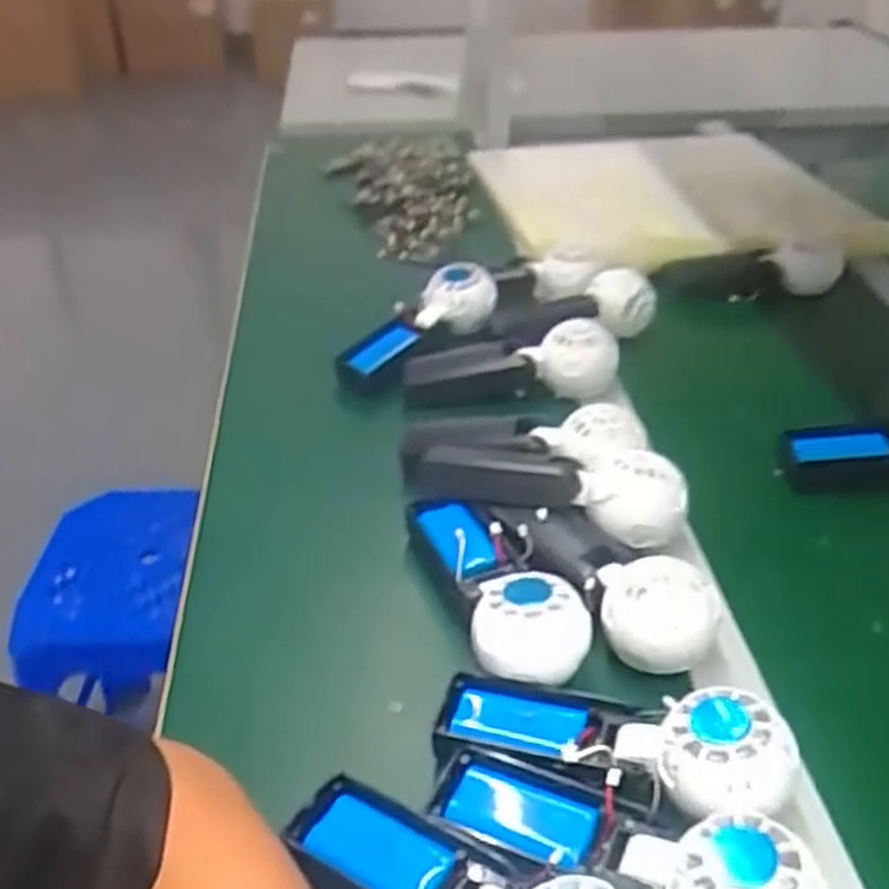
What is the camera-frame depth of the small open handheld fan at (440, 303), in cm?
80.5
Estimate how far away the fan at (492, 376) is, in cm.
76.1
